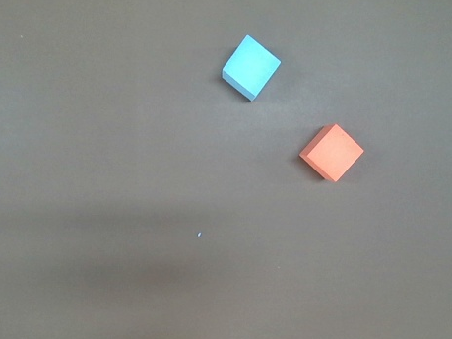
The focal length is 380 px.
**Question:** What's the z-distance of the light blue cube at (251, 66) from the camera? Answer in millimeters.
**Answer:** Around 536 millimeters

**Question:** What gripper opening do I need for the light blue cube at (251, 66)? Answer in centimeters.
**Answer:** Around 6.1 centimeters

